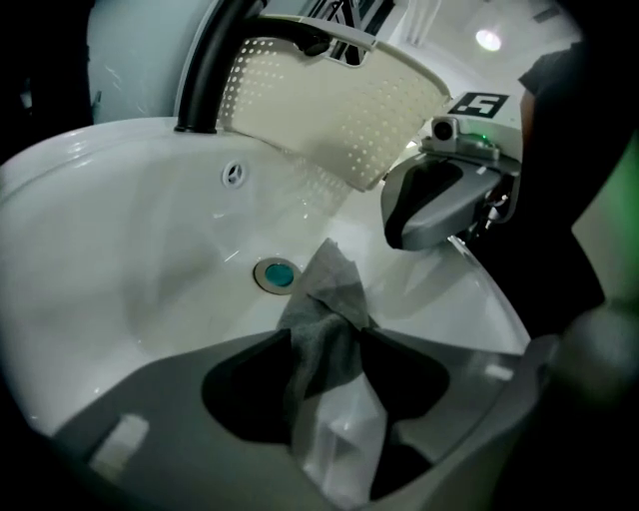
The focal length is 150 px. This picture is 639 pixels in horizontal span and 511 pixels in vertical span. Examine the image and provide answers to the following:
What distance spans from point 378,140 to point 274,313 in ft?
0.660

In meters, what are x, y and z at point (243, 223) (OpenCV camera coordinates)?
(-0.091, -0.036, 0.157)

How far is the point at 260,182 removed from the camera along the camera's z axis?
0.155 metres

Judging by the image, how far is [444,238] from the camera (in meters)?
0.084

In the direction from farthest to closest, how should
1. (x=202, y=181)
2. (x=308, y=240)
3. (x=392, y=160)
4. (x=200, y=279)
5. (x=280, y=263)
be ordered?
(x=308, y=240) → (x=280, y=263) → (x=392, y=160) → (x=200, y=279) → (x=202, y=181)

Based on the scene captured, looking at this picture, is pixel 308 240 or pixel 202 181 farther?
pixel 308 240

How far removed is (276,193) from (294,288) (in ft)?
0.426

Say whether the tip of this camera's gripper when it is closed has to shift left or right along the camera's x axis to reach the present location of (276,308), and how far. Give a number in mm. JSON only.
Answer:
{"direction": "left", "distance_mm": 56}

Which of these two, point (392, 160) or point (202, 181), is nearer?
point (202, 181)

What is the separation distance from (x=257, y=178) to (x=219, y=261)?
3.88 inches

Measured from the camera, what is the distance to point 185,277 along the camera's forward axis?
102 mm

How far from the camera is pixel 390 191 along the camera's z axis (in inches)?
4.30

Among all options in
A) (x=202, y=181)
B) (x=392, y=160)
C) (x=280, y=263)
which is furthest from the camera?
(x=280, y=263)

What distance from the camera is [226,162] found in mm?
104

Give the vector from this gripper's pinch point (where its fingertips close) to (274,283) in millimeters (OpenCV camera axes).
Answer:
(-65, -20, 57)

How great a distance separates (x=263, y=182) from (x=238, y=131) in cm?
7.3

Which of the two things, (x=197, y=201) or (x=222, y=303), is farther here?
(x=222, y=303)

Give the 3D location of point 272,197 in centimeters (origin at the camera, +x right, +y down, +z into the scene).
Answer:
(-6.8, -7.7, 18.8)

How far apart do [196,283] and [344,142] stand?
196 mm

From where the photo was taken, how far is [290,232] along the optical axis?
0.239m

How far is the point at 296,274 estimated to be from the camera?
0.190 metres

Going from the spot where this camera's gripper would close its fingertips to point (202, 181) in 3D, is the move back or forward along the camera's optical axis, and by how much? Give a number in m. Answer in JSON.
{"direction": "back", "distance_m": 0.020}

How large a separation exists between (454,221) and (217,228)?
0.188 m

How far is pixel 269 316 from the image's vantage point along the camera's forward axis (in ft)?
0.446

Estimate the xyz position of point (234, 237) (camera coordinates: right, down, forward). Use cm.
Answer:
(-9.7, -1.9, 14.9)

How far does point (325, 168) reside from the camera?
0.153m

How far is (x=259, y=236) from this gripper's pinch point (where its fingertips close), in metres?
0.147
